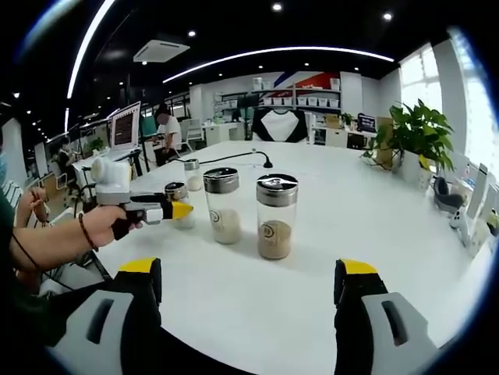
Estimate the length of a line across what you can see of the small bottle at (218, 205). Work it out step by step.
Real size ≈ 4.3 cm
Endpoints: (208, 206), (236, 205)
Size in the image = √((236 − 208)² + (206 − 205)²) = 28 px
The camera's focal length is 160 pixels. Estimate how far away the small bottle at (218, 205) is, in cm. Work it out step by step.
Depth = focal length × real size / size in the image = 160 × 4.3 / 28 = 24.6 cm
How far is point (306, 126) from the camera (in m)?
1.25
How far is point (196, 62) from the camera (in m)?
3.49
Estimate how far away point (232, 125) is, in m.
3.86
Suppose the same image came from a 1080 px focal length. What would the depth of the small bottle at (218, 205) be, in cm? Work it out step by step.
Depth = focal length × real size / size in the image = 1080 × 4.3 / 28 = 165.9 cm
